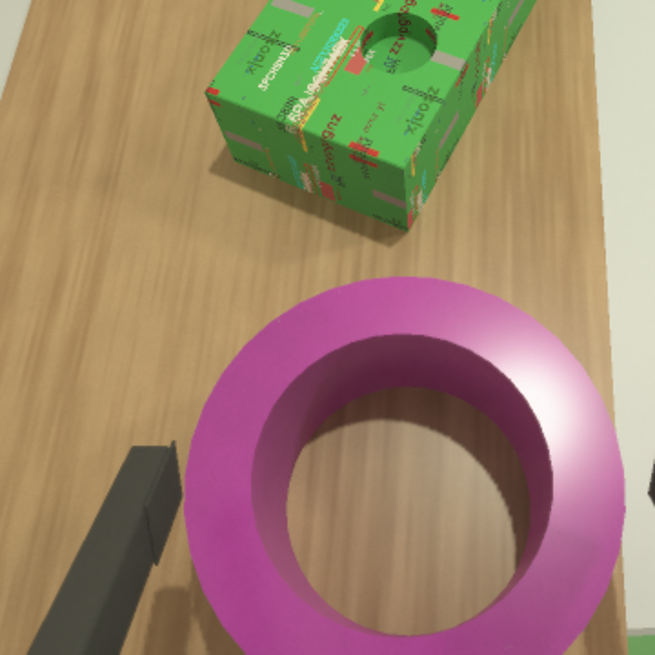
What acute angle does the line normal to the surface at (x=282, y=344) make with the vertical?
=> 0 deg
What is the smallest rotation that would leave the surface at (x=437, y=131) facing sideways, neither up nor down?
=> 1 deg
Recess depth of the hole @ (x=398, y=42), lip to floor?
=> 1.1 centimetres
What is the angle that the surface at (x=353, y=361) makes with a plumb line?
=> 0 deg
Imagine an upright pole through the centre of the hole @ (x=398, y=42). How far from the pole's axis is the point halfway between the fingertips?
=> 14.9 centimetres
